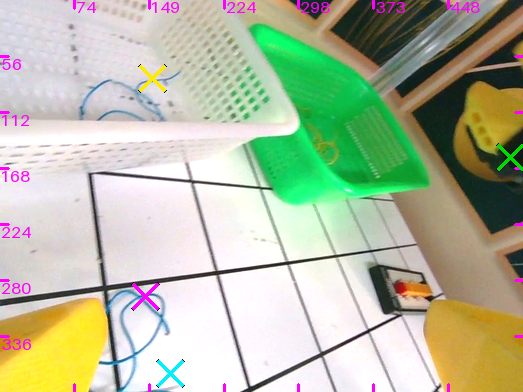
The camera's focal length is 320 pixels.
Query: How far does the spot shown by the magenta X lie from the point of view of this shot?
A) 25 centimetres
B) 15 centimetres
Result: A
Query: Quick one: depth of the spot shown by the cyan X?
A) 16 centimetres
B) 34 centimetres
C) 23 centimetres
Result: C
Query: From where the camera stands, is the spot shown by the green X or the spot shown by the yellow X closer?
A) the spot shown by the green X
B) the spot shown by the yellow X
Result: A
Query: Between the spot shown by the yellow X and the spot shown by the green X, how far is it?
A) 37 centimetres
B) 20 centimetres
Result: A
